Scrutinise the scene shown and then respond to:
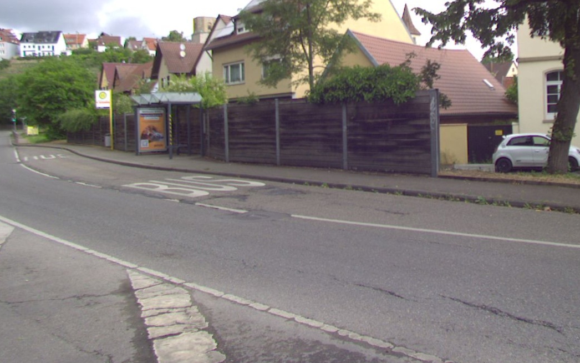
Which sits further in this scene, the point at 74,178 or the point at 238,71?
the point at 238,71

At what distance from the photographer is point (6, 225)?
965cm

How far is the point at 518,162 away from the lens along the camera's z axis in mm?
21777

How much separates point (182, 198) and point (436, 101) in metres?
6.27

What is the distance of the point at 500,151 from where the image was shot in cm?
2206

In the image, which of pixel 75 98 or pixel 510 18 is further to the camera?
pixel 75 98

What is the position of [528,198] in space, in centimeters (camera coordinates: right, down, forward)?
(421, 31, 953)

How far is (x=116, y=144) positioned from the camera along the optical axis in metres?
32.7

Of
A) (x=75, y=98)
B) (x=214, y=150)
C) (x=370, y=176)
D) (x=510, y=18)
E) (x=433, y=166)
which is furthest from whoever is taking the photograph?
(x=75, y=98)

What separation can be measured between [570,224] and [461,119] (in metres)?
21.6

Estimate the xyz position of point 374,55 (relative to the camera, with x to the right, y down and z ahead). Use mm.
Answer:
(4386, -6379, 28141)

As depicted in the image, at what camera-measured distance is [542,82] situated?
23.3 metres

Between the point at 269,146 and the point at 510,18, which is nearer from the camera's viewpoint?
the point at 510,18

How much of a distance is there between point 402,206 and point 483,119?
22.7 m

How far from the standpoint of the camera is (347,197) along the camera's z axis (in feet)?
37.8

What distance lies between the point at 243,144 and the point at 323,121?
13.9ft

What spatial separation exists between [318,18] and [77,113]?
34.1m

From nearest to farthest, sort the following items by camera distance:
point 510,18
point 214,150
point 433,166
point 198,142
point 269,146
1. point 433,166
2. point 510,18
3. point 269,146
4. point 214,150
5. point 198,142

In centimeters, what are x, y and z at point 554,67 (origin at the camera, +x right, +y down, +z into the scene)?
(1156, -481, 2298)

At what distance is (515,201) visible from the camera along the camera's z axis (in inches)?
368

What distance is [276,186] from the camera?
543 inches

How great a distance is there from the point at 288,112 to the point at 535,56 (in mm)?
12918

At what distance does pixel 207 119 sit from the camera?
22822mm
